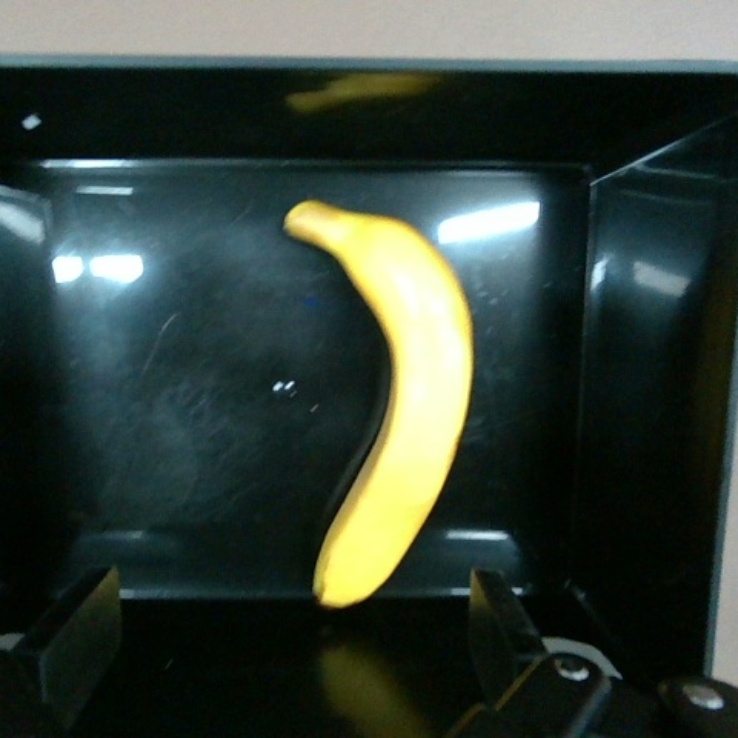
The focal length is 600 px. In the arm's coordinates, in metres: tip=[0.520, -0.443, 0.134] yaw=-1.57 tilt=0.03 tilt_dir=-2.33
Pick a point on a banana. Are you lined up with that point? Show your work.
Banana: pixel (400, 409)
Spot straight below the gripper: (306, 470)
Gap right in the picture ≈ 0.042 m
Gap up in the picture ≈ 0.036 m
Picture right, in the arm's axes = (cos(yaw), sin(yaw)) = (cos(-1.57), sin(-1.57)) = (0.001, -1.000)
Picture up, in the arm's axes = (-sin(yaw), cos(yaw)) = (1.000, 0.001)
Move = gap right × picture right + gap up × picture up = 0.042 × (0.001, -1.000) + 0.036 × (1.000, 0.001) = (0.036, -0.042) m
Target = tip + move = (0.520, -0.443) + (0.036, -0.042) = (0.556, -0.485) m
Length of the move = √(0.036² + (-0.042)²) = 0.055 m
Lined up (within 0.02 m)? 0.055 ≥ 0.02, so no
